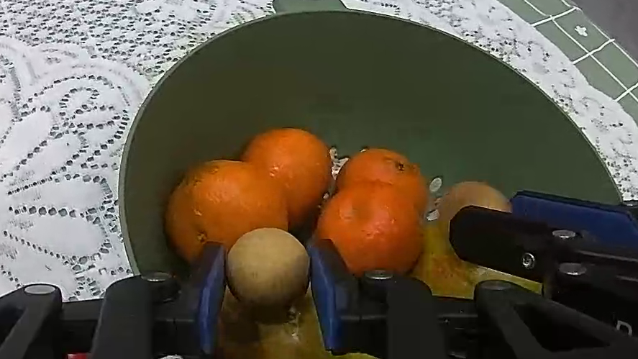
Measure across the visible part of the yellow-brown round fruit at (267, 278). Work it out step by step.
Actual size ≈ 2.3 cm
Opposite edges: (267, 227), (267, 308)
Apparent size = 308 - 227 = 81 px
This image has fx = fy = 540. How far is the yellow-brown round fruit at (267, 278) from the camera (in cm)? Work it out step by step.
Distance = focal length * actual size / apparent size = 540 * 2.3 / 81 = 15.3 cm
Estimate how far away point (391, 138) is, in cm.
27.4
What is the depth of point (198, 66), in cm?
20.6
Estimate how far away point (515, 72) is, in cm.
23.2
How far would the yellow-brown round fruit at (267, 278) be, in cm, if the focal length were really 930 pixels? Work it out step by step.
Distance = focal length * actual size / apparent size = 930 * 2.3 / 81 = 26.4 cm
